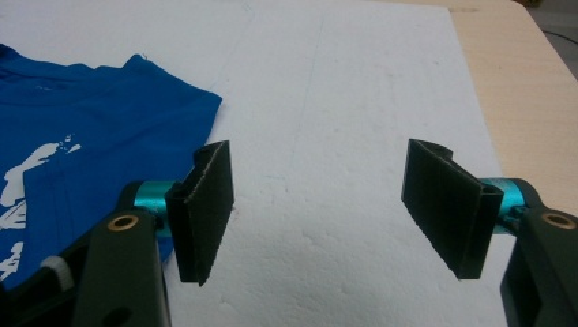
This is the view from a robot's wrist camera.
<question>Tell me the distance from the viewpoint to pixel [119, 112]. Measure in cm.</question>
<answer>20.6 cm</answer>
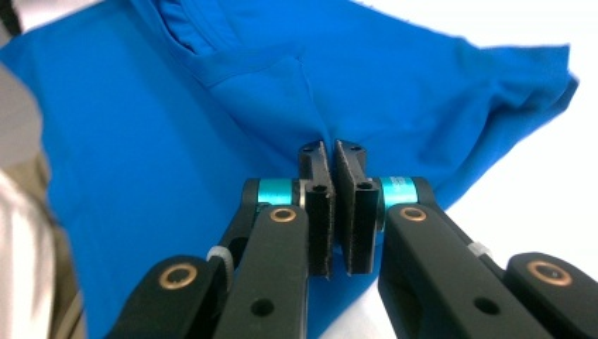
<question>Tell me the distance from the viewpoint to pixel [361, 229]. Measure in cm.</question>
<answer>8.5 cm</answer>
